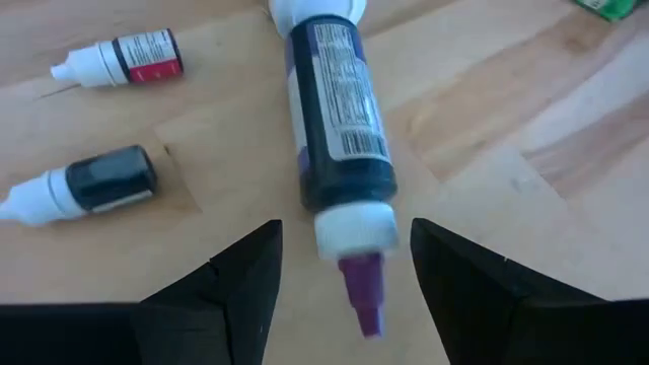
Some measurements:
Operator: Under 0.06 m from the camera, the spot at (253, 171)? Answer yes or no.
Robot: No
Operator: Estimate, in the real 3D scene, the distance from the spot at (253, 171) to the spot at (616, 147). In metres, please. Round it. Leave out the unit.
Robot: 0.19
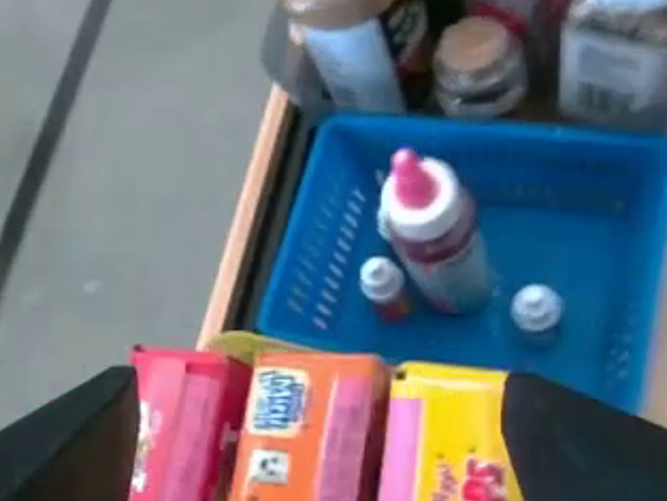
Operator: Under 2 m from the camera, the spot at (143, 293)? Answer yes or no.
Robot: Yes
Operator: Estimate, in the real 3D scene, the distance from the spot at (165, 60) to the spot at (557, 331). In metres, please. Round it. Leave out the unit.
Robot: 1.52
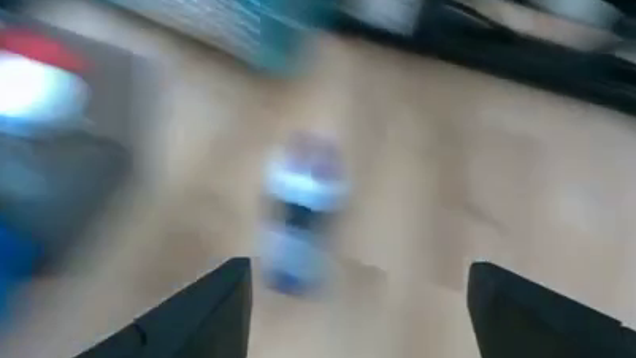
Operator: Under 0.35 m from the camera, the spot at (471, 2)? Answer yes or no.
Robot: No
Operator: Estimate, in the real 3D scene, the distance from the spot at (365, 251) to the spot at (78, 22). In metres, please. Round it. Leave out the unit.
Robot: 0.34
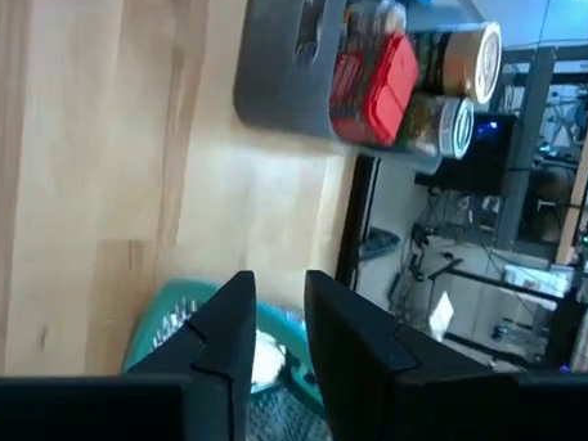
Operator: Under 0.03 m from the camera, the spot at (344, 363)? Answer yes or no.
Robot: No
Operator: Estimate, in the real 3D scene, the distance from the spot at (25, 311) to the spot at (452, 35). In metres, please. Round it. Leave out the unit.
Robot: 0.34
